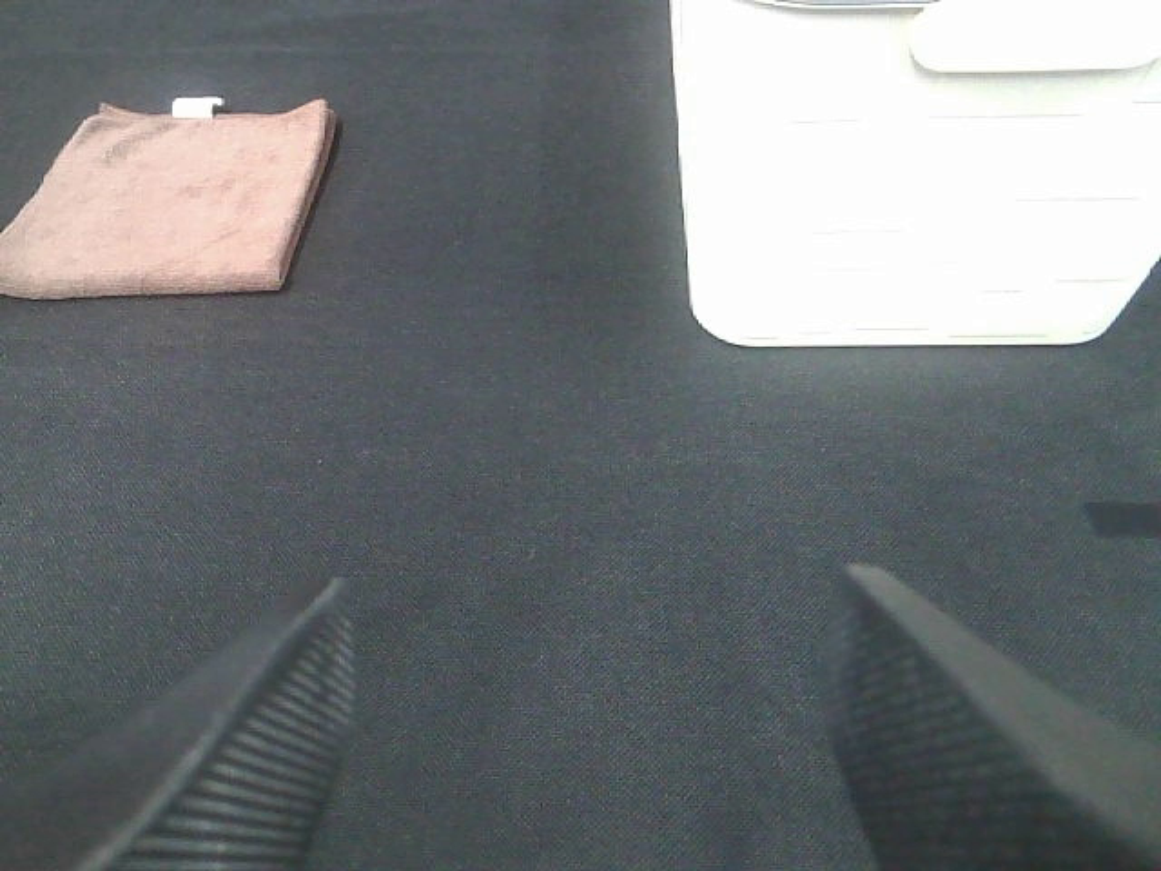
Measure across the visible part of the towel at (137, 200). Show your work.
Real size ~ 17.4 cm
Edges: (27, 203), (314, 196)
Size in pixels = sqrt((314 - 27)**2 + (203 - 196)**2) = 287 px
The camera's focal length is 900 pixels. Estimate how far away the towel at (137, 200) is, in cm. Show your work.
Distance from the camera = focal length * real size / size in pixels = 900 * 17.4 / 287 = 54.6 cm
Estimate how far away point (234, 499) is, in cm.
42.2
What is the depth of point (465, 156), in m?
0.586
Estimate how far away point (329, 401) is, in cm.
45.9
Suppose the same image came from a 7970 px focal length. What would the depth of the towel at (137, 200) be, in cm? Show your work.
Distance from the camera = focal length * real size / size in pixels = 7970 * 17.4 / 287 = 483.2 cm
